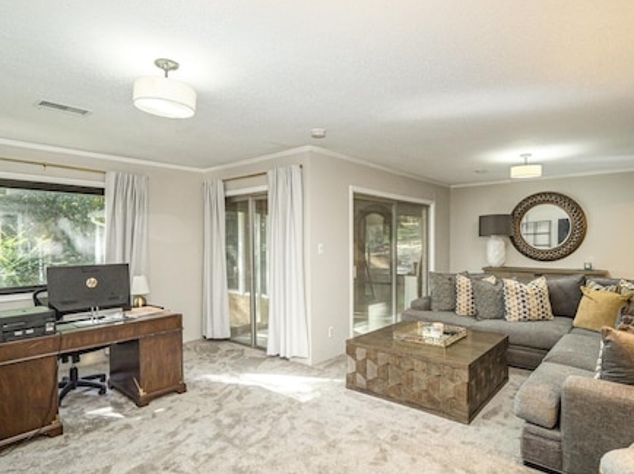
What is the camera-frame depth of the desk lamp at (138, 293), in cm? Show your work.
Opposite edges: (140, 274), (140, 307)
Real span parallel to the image plane ≈ 32.5 cm
Span in pixels = 307 − 274 = 33 px
Focal length ≈ 390 px
Distance from the camera = focal length × real span ÷ span in pixels = 390 × 32.5 ÷ 33 = 384.1 cm
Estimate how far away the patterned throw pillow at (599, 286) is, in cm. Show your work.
Opposite edges: (583, 284), (619, 291)
Real span parallel to the image plane ≈ 40.4 cm
Span in pixels = √((619 − 583)² + (291 − 284)²) = 37 px
Distance from the camera = focal length × real span ÷ span in pixels = 390 × 40.4 ÷ 37 = 425.8 cm
